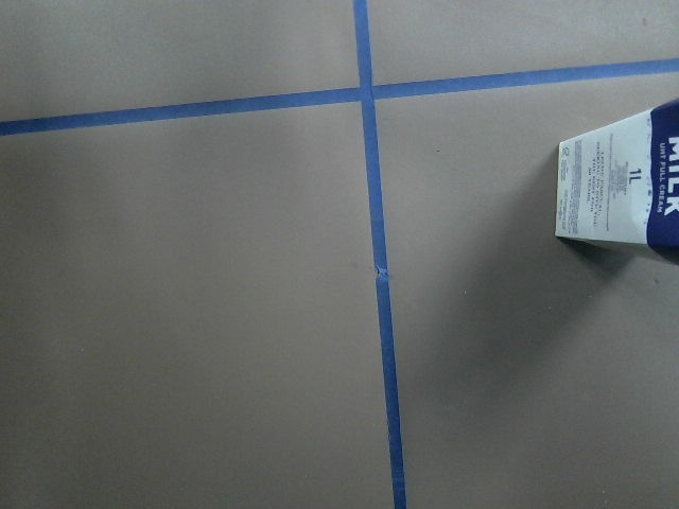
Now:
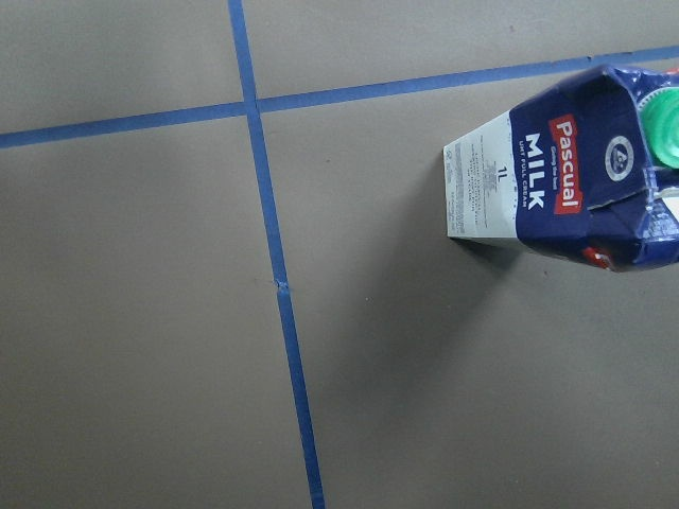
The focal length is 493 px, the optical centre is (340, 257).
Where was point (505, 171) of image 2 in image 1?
[639, 173]
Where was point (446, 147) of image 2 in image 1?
[562, 144]
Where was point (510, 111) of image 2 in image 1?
[653, 111]
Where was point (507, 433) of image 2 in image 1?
[598, 442]
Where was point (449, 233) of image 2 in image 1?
[557, 232]
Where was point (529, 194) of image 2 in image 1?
[667, 199]
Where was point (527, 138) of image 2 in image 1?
[671, 140]
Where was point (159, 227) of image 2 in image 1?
[269, 206]
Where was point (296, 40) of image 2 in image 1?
[416, 28]
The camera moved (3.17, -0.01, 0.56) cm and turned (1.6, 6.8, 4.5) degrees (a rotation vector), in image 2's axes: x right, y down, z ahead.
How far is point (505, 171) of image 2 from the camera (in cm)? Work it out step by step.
Match in image 1: (639, 173)
Lens distortion: small
With the camera's turn undone = (639, 173) rotated by (-1.6, -6.8, -4.5) degrees = (557, 172)
Shift in x = 557 - 505 = 52 px
Pixels from centre = 557 - 340 = 217 px
Depth = (focal length * move right - pixels from centre * move ahead) / shift = (493 * 3.17 - 217 * 0.56) / 52 = (1562.81 - 121.52) / 52 = 1441.29 / 52 = 27.7 cm
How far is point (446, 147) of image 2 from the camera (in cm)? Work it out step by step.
Match in image 1: (562, 144)
Lens distortion: small
With the camera's turn undone = (562, 144) rotated by (-1.6, -6.8, -4.5) degrees = (485, 149)
Shift in x = 485 - 446 = 39 px
Pixels from centre = 485 - 340 = 145 px
Depth = (focal length * move right - pixels from centre * move ahead) / shift = (493 * 3.17 - 145 * 0.56) / 39 = (1562.81 - 81.2) / 39 = 1481.61 / 39 = 38.0 cm
